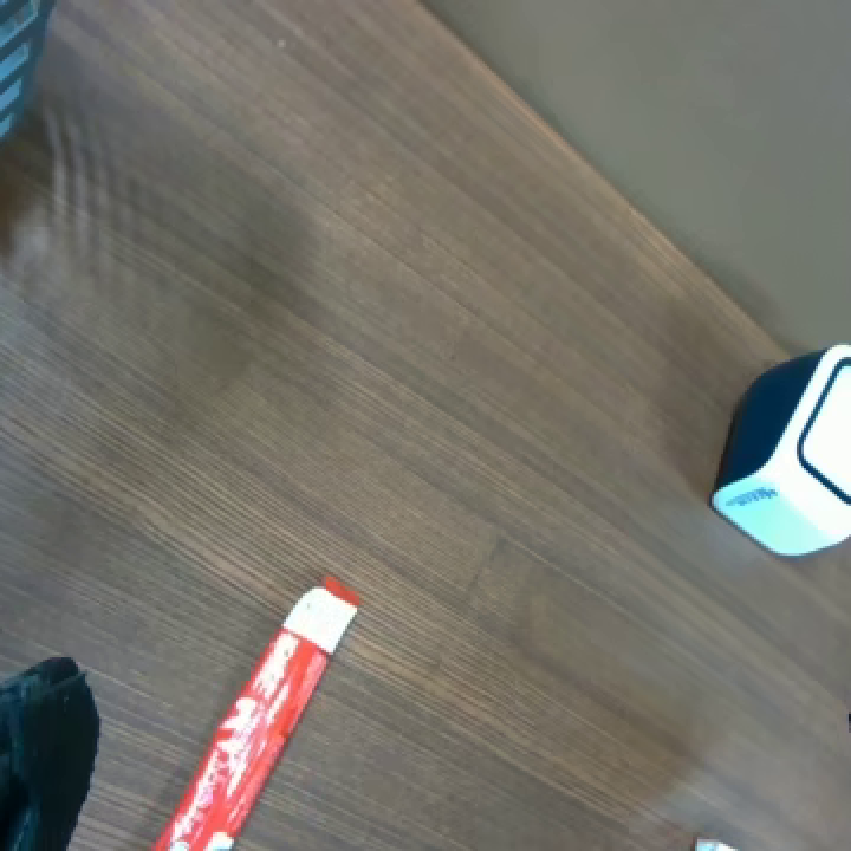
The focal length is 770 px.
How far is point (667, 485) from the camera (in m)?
0.507
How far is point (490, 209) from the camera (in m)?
0.491
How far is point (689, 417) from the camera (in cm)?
53.6
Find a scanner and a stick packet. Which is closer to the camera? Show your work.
Scanner: pixel (814, 450), depth ≈ 48.9 cm
Stick packet: pixel (265, 724), depth ≈ 33.5 cm
Comparison: 33.5 < 48.9
Closer: stick packet
